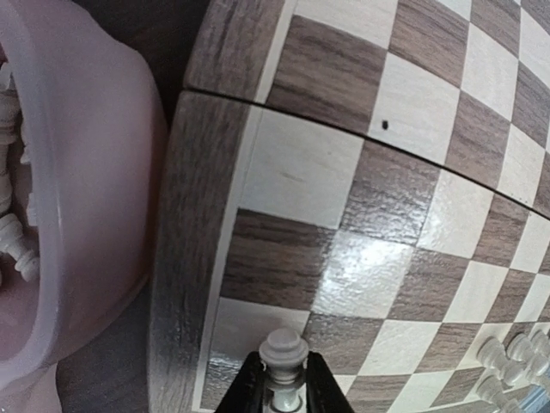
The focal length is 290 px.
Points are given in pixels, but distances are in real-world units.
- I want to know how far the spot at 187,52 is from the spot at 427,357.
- Close to 0.161 m.
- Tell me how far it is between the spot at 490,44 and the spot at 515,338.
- The distance is about 0.155 m.
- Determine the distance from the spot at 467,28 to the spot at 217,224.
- Estimated: 0.112 m.
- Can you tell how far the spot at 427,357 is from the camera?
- The spot at 427,357 sits about 0.111 m away.
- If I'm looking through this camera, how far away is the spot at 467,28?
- 0.076 m from the camera.
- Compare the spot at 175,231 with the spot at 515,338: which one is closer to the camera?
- The spot at 175,231 is closest.
